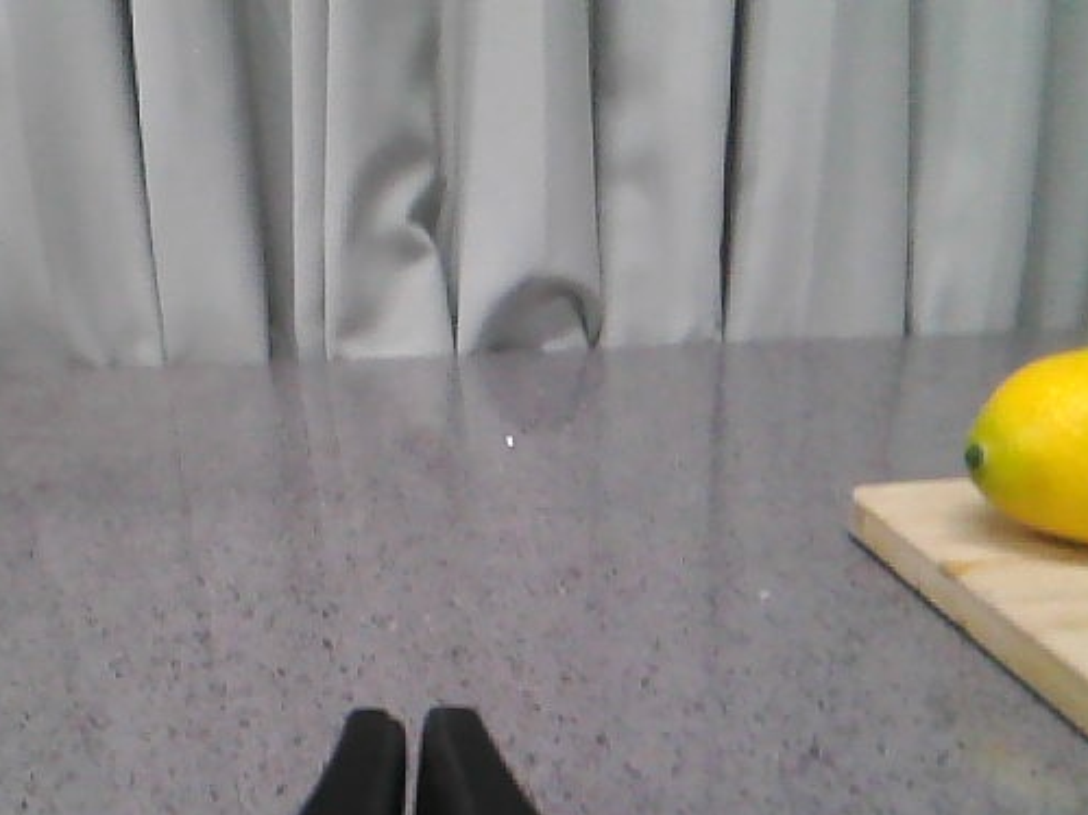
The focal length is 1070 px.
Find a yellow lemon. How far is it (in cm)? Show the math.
Position in the image: (1038, 436)
Opposite edges: (1036, 360), (1036, 528)
Size in pixels = 528 - 360 = 168 px
Actual size ≈ 5.4 cm
Depth = focal length · actual size / size in pixels = 1070 · 5.4 / 168 = 34.4 cm
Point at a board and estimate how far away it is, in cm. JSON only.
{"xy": [1030, 593], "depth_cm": 31.0}
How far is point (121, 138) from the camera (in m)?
0.692
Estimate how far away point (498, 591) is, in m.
0.374
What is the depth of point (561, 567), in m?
0.390
